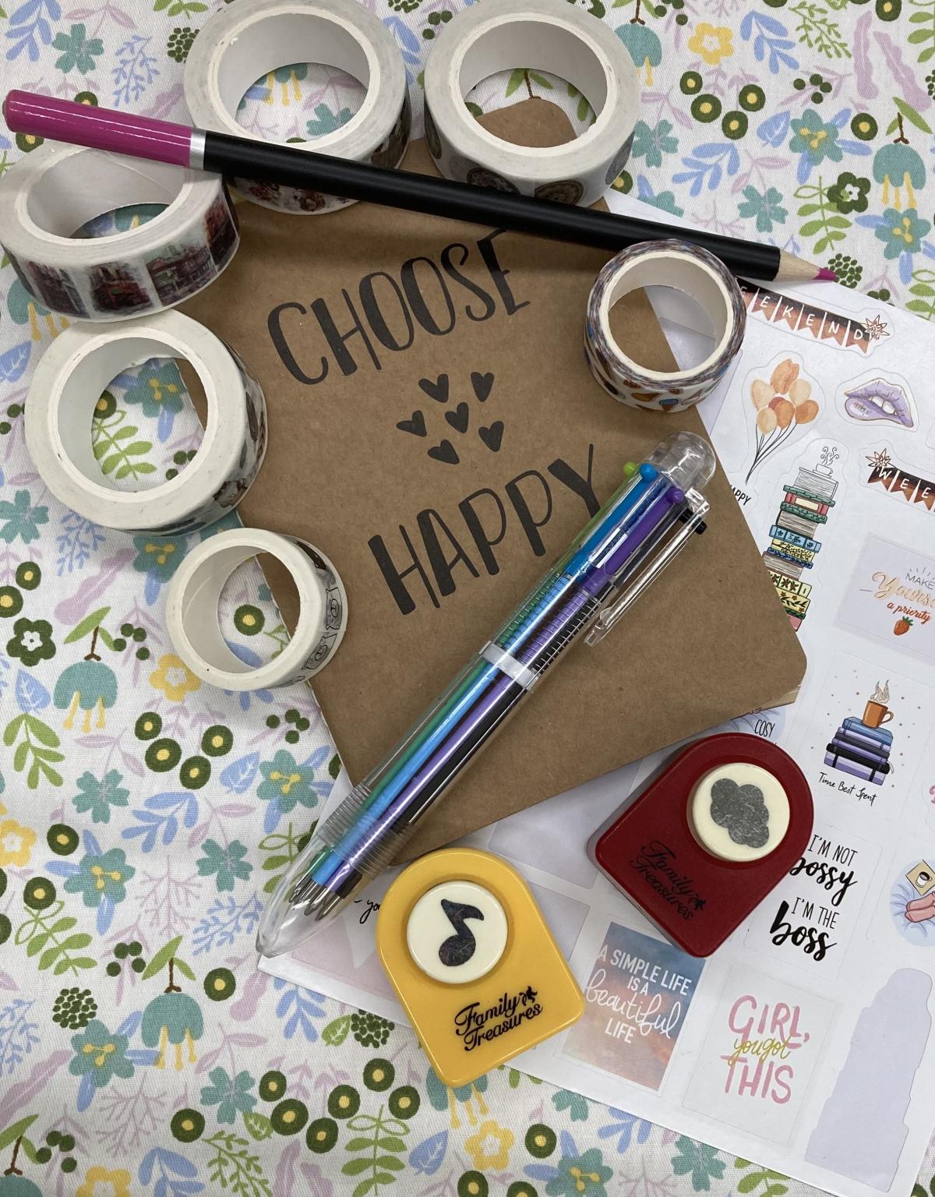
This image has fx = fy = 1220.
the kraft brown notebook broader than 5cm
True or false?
true
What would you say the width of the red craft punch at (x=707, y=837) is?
The true width of the red craft punch at (x=707, y=837) is 3.5cm.
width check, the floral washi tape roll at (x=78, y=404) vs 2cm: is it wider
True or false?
true
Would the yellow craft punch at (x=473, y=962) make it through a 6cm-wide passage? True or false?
true
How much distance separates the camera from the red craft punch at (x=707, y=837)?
The red craft punch at (x=707, y=837) lies at roughly 25.8cm from the camera.
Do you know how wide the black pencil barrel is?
Edge to edge, the black pencil barrel spans 0.7cm.
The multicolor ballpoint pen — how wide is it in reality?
To fit around the multicolor ballpoint pen, the fingers should spread 1.3cm.
